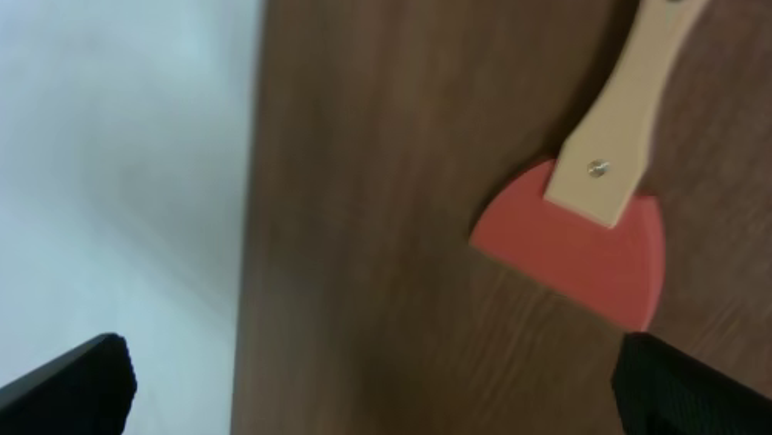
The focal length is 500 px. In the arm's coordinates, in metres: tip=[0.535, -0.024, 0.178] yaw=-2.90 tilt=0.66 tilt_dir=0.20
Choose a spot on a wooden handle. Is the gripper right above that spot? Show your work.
Wooden handle: pixel (604, 159)
Spot straight below the gripper: (605, 135)
Error right in the image: about 0.001 m
Error up in the image: about -0.011 m
Image right, in the arm's axes = (cos(yaw), sin(yaw)) = (cos(-2.90), sin(-2.90)) = (-0.971, -0.239)
Image up, in the arm's axes = (-sin(yaw), cos(yaw)) = (0.239, -0.971)
Move = error right * image right + error up * image up = 0.001 * (-0.971, -0.239) + (-0.011) * (0.239, -0.971) = (-0.004, 0.010) m
New position = tip + move = (0.535, -0.024) + (-0.004, 0.010) = (0.531, -0.014) m
Length of the move = sqrt((-0.004)^2 + 0.010^2) = 0.011 m
Lined up (within 0.02 m)? 0.011 < 0.02, so yes
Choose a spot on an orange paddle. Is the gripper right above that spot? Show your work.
Orange paddle: pixel (566, 224)
Spot straight below the gripper: (605, 135)
Error right in the image: about -0.010 m
Error up in the image: about -0.049 m
Image right, in the arm's axes = (cos(yaw), sin(yaw)) = (cos(-2.90), sin(-2.90)) = (-0.971, -0.239)
Image up, in the arm's axes = (-sin(yaw), cos(yaw)) = (0.239, -0.971)
Move = error right * image right + error up * image up = -0.010 * (-0.971, -0.239) + (-0.049) * (0.239, -0.971) = (-0.002, 0.050) m
New position = tip + move = (0.535, -0.024) + (-0.002, 0.050) = (0.533, 0.026) m
Length of the move = sqrt((-0.002)^2 + 0.050^2) = 0.050 m
Lined up (within 0.02 m)? 0.050 >= 0.02, so no
